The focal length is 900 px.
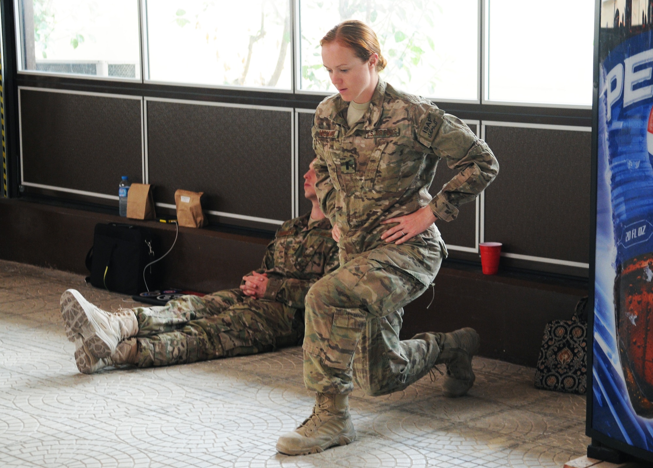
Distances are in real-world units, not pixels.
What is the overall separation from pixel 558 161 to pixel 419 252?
1.44 m

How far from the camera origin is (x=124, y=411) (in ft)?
12.9

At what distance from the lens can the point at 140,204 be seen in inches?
261

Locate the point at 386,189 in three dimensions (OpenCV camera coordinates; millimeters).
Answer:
(239, -177, 3570)

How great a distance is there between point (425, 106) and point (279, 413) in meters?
1.46

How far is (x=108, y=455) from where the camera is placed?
3.40 metres

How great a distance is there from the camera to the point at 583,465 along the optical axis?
9.98ft

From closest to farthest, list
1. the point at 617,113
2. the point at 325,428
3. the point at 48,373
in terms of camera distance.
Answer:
the point at 617,113
the point at 325,428
the point at 48,373

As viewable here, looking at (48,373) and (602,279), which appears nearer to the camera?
(602,279)

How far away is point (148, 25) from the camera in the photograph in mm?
6699

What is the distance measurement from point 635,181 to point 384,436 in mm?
1452

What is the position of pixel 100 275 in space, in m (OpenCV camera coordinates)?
(-1.62, 0.30, 6.43)

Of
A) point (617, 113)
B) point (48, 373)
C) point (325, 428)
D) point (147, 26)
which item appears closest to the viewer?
point (617, 113)

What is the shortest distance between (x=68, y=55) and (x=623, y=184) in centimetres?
552

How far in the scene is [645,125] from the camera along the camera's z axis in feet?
9.21

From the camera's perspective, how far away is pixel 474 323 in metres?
4.82

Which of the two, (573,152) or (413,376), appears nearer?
(413,376)

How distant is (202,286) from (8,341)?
1.49m

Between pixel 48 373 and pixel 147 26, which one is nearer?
pixel 48 373

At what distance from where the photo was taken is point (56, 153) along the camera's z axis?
7.46 m

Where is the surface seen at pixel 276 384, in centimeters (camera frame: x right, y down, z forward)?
(-24, 73, 434)

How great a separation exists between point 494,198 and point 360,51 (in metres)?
1.75

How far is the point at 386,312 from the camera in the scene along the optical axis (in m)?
3.44
